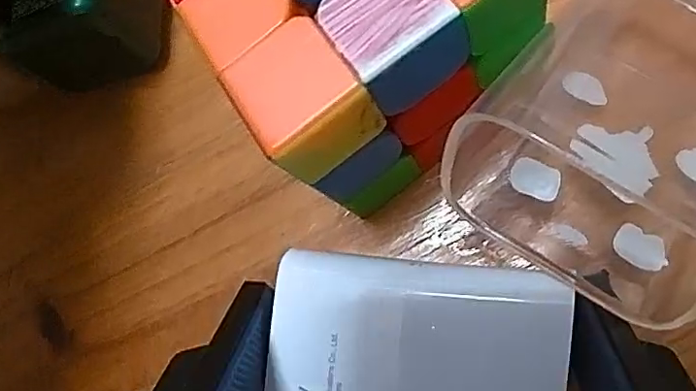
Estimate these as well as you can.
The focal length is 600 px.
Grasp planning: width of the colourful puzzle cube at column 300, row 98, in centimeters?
1.7 centimeters
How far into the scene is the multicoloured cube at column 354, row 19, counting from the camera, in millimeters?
88 millimeters
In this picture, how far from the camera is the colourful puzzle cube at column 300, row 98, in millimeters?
85 millimeters
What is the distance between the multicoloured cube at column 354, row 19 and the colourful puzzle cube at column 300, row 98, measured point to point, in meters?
0.014 meters
